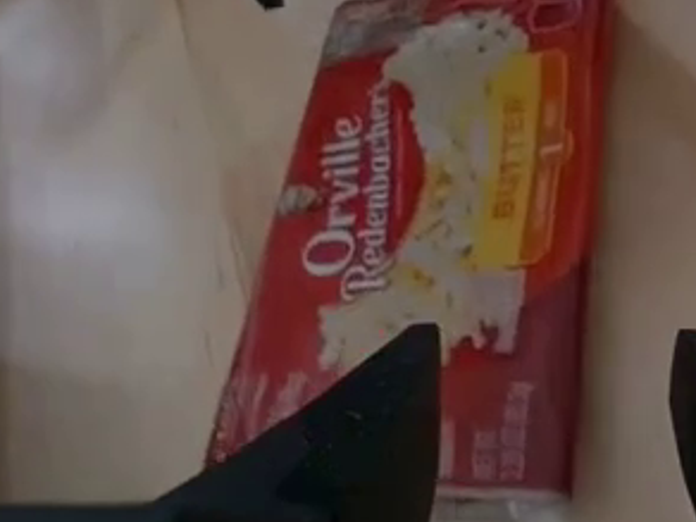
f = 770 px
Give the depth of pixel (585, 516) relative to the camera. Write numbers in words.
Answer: Sixteen centimetres.
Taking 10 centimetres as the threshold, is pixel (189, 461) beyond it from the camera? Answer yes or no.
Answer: Yes.
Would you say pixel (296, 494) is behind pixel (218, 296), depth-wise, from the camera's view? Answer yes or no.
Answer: No.
